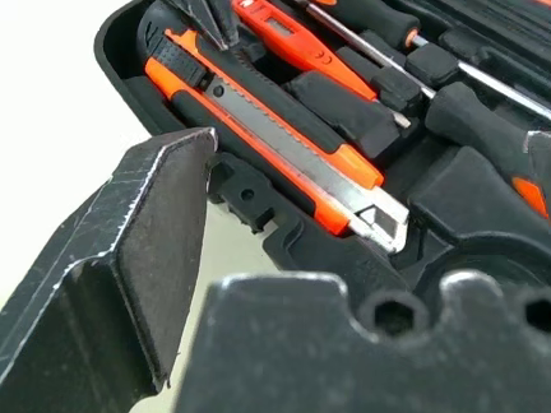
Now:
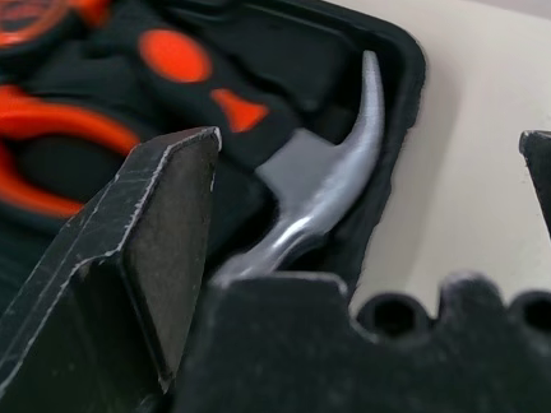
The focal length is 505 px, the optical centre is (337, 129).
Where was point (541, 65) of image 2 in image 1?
out of view
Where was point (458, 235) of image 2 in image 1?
out of view
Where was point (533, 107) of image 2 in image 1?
out of view
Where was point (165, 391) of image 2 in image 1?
on the gripper
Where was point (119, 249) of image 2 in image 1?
on the gripper
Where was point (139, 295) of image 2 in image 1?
on the gripper
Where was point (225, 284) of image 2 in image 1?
on the gripper
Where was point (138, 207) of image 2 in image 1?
on the gripper
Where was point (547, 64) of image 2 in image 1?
out of view
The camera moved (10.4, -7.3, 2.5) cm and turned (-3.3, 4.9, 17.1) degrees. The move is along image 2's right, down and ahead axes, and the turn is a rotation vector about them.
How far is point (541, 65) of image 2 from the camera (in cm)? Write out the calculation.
In image 1: out of view, so can't triangulate
Depth ≈ 20.6 cm
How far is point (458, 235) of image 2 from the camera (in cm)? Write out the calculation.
In image 1: out of view, so can't triangulate
Depth ≈ 17.4 cm
